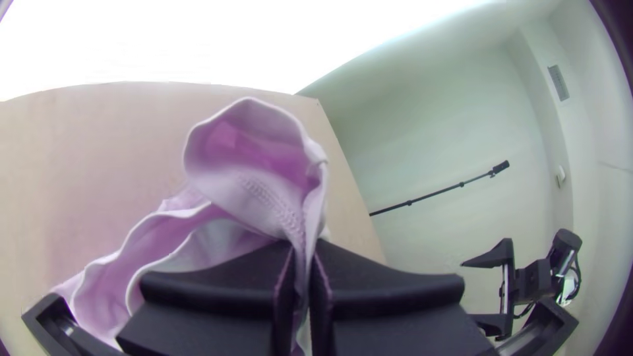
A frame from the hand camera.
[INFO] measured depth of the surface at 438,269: 156.0 cm
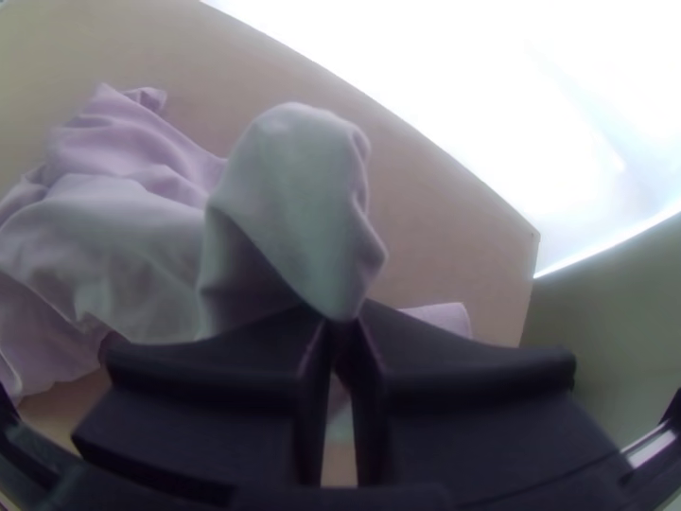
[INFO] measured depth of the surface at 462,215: 41.9 cm
